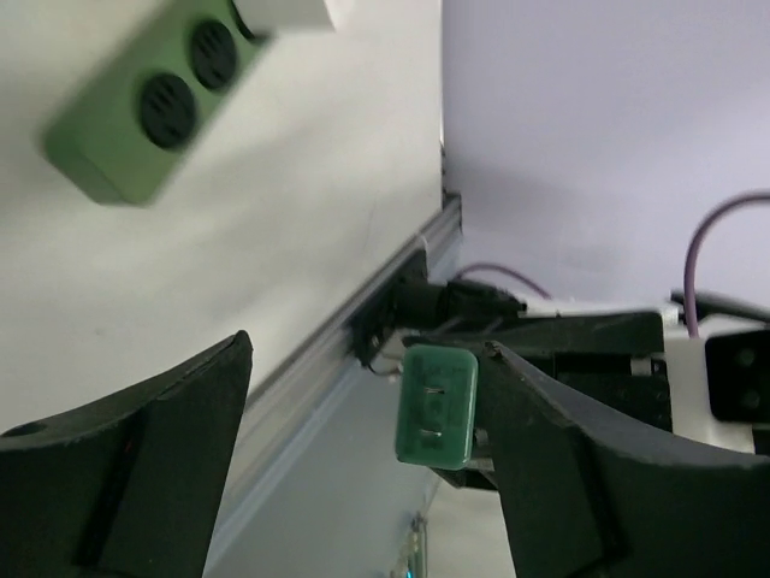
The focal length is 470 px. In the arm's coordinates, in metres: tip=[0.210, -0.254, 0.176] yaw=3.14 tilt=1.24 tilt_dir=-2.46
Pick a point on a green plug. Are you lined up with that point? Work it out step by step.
Green plug: at (437, 406)
Spot straight below the gripper: (42, 292)
Offset right in the image ≈ 0.017 m
Offset up in the image ≈ -0.024 m
Image right, in the arm's axes = (cos(yaw), sin(yaw)) = (cos(3.14), sin(3.14)) = (-1.000, 0.002)
Image up, in the arm's axes = (-sin(yaw), cos(yaw)) = (-0.002, -1.000)
Move = offset right * image right + offset up * image up = 0.017 * (-1.000, 0.002) + (-0.024) * (-0.002, -1.000) = (-0.017, 0.024) m
Target = tip + move = (0.210, -0.254) + (-0.017, 0.024) = (0.193, -0.230) m
Length of the move = sqrt((-0.017)^2 + 0.024^2) = 0.029 m
Lined up (within 0.02 m)? 0.029 >= 0.02, so no
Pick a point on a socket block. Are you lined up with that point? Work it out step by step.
Socket block: at (126, 129)
Spot straight below the gripper: (42, 292)
Offset right in the image ≈ 0.029 m
Offset up in the image ≈ 0.073 m
Image right, in the arm's axes = (cos(yaw), sin(yaw)) = (cos(3.14), sin(3.14)) = (-1.000, 0.002)
Image up, in the arm's axes = (-sin(yaw), cos(yaw)) = (-0.002, -1.000)
Move = offset right * image right + offset up * image up = 0.029 * (-1.000, 0.002) + 0.073 * (-0.002, -1.000) = (-0.029, -0.073) m
Target = tip + move = (0.210, -0.254) + (-0.029, -0.073) = (0.181, -0.327) m
Length of the move = sqrt((-0.029)^2 + (-0.073)^2) = 0.079 m
Lined up (within 0.02 m)? 0.079 >= 0.02, so no
